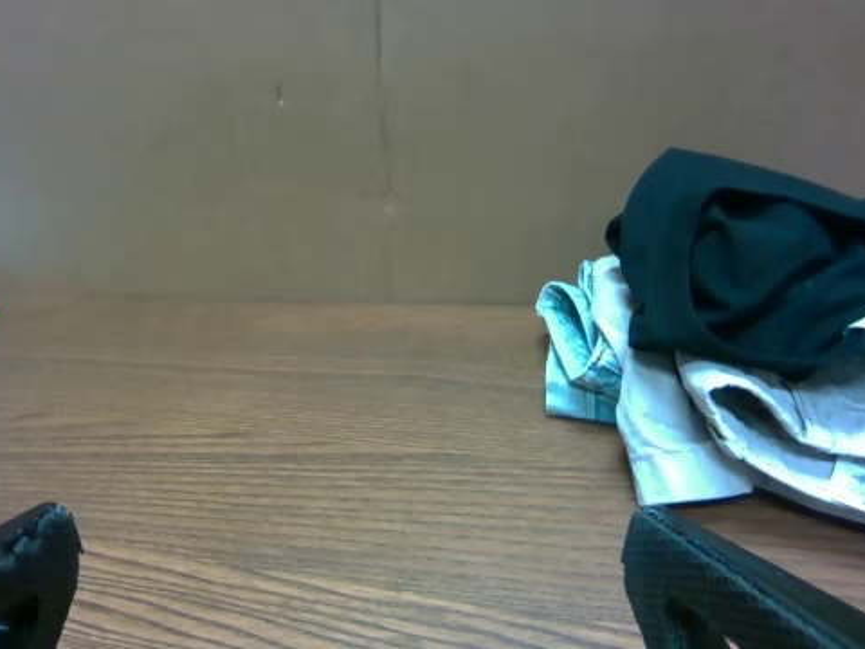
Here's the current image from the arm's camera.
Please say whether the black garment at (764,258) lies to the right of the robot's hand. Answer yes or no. yes
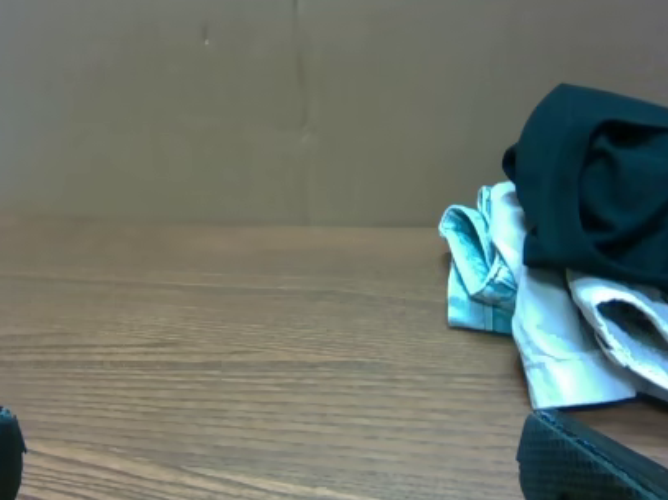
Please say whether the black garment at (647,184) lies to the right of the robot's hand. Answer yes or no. yes
